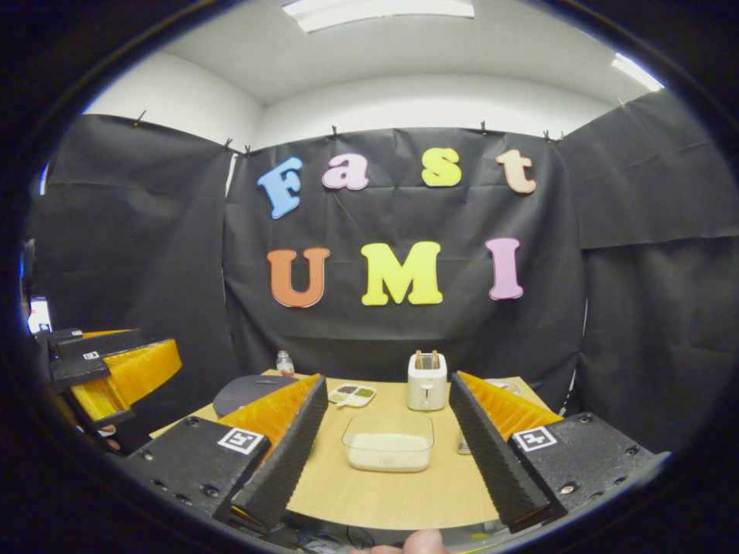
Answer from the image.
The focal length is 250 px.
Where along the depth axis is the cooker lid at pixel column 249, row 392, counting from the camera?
Around 18.9 inches.
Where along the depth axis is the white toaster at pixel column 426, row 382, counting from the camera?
Around 26.1 inches.
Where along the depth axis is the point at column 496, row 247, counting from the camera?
Around 39.3 inches.
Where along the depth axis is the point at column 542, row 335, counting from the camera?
Around 36.0 inches.
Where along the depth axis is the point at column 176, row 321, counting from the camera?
Around 36.7 inches.
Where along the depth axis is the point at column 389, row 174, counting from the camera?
Around 43.3 inches.
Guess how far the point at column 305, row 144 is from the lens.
45.9 inches, roughly.
